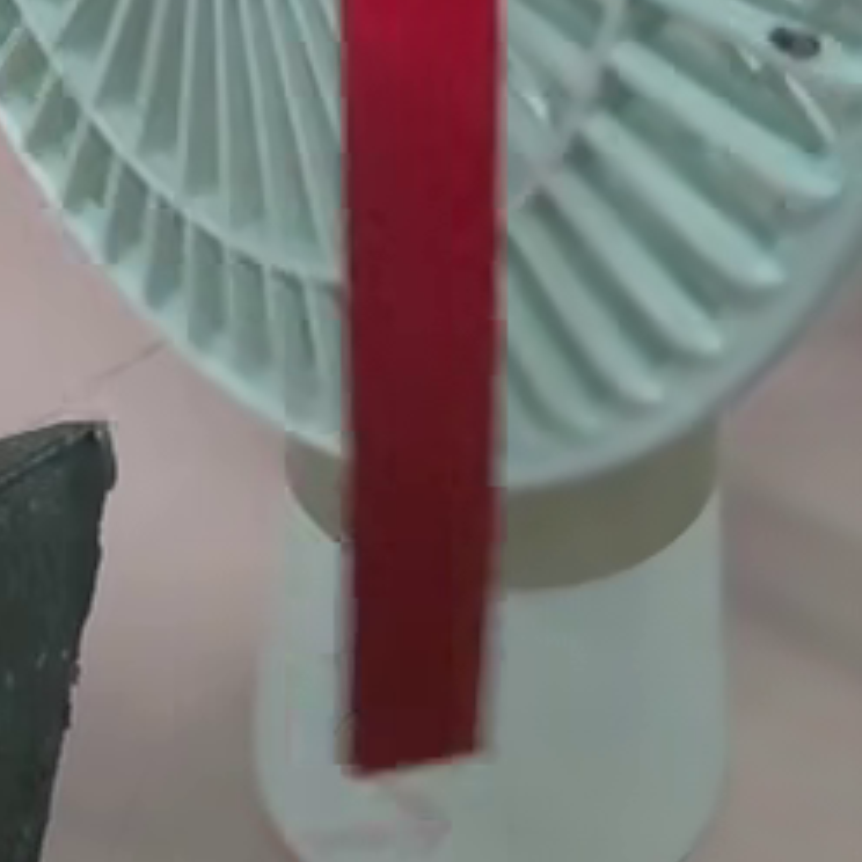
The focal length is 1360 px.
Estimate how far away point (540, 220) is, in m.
0.121
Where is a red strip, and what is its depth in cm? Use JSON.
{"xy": [411, 377], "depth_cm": 10.7}
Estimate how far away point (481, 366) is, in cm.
10.7
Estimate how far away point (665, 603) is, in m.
0.209
